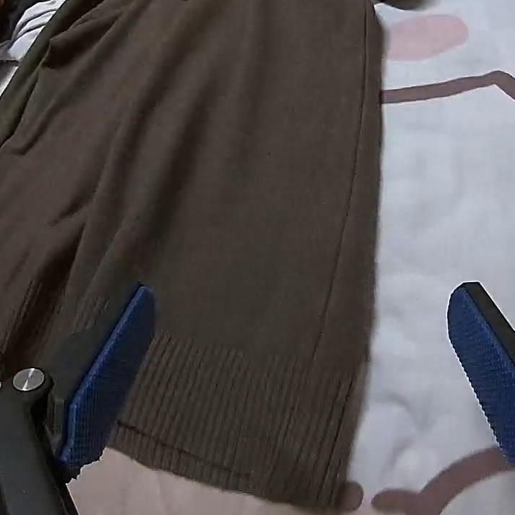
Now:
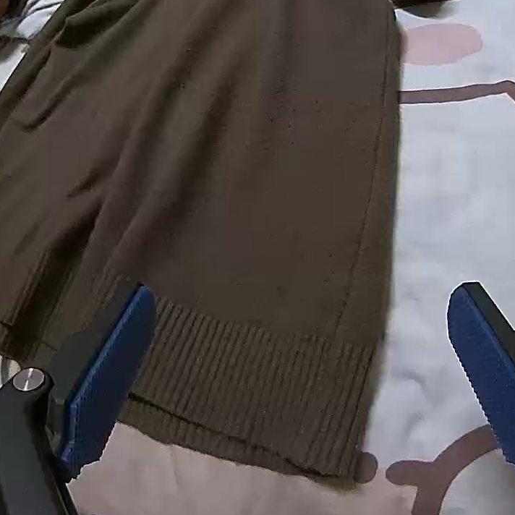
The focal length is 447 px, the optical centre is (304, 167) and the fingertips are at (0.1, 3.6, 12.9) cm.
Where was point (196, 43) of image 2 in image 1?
[173, 56]
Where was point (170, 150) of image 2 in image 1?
[147, 171]
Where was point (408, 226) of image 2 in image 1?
[391, 236]
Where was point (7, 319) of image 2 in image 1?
out of view
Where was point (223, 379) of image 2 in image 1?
[203, 406]
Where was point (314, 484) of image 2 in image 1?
[298, 512]
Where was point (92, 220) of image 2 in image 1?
[75, 247]
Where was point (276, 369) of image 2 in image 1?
[256, 397]
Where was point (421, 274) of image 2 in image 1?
[406, 287]
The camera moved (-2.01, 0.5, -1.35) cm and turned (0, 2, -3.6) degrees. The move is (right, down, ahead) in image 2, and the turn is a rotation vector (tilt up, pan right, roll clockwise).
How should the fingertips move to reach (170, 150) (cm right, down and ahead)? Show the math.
Same point in image 1: (147, 171)
Lens distortion: small
Corrected for the turn = (147, 171) rotated by (0, -2, 3.6) degrees = (129, 161)
Disparity in x = 129 - 170 = -41 px
Pixels from centre = 129 - 304 = -175 px
Depth = (focal length · move right - pixels from centre · move ahead) / disparity = (447 · (-2.01) - (-175) · (-1.35)) / (-41) = (-898.47 - 236.25) / (-41) = -1134.72 / (-41) = 27.7 cm
Right of the camera ≈ -8.6 cm
Down from the camera ≈ -1.1 cm
Offset = (right, down, depth) - fingertips = (-8.6, -1.1, 27.7) - (0.1, 3.6, 12.9) = (-8.7, -4.7, 14.8) cm
If I closed now, would that point be between the fingertips? no
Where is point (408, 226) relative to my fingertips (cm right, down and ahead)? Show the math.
Same point in image 1: (391, 236)
Lens distortion: small
Corrected for the turn = (391, 236) rotated by (0, -2, 3.6) degrees = (370, 240)
Disparity in x = 370 - 408 = -38 px
Pixels from centre = 370 - 304 = 66 px
Depth = (focal length · move right - pixels from centre · move ahead) / disparity = (447 · (-2.01) - 66 · (-1.35)) / (-38) = (-898.47 - (-89.1)) / (-38) = -809.37 / (-38) = 21.3 cm
Right of the camera ≈ 5.1 cm
Down from the camera ≈ 2.9 cm
Offset = (right, down, depth) - fingertips = (5.1, 2.9, 21.3) - (0.1, 3.6, 12.9) = (5.0, -0.7, 8.4) cm
If I closed now, would that point be between the fingertips? no
